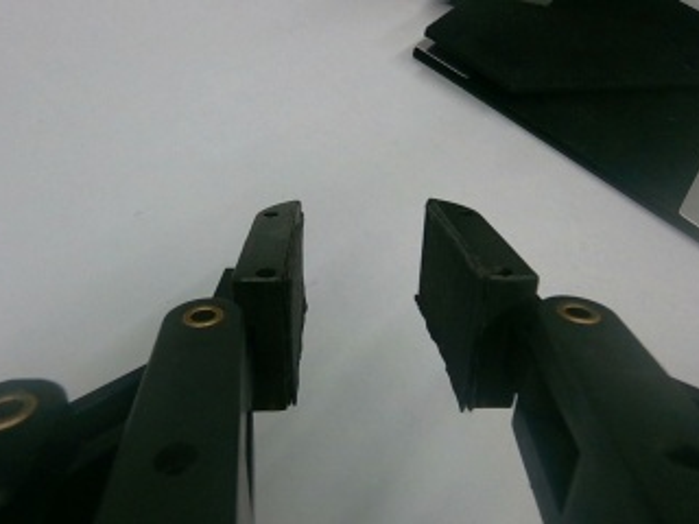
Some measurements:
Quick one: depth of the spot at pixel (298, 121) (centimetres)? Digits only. 18.8
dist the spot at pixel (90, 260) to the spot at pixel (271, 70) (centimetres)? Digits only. 10.9
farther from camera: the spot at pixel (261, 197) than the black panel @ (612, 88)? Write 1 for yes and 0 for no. 0
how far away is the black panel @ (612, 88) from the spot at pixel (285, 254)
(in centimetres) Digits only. 21.1
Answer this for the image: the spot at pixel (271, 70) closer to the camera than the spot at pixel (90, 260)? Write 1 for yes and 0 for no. 0
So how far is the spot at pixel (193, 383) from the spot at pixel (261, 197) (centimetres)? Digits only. 11.2
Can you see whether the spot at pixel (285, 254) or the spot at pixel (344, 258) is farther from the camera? spot at pixel (344, 258)
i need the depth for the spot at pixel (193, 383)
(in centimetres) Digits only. 6.2
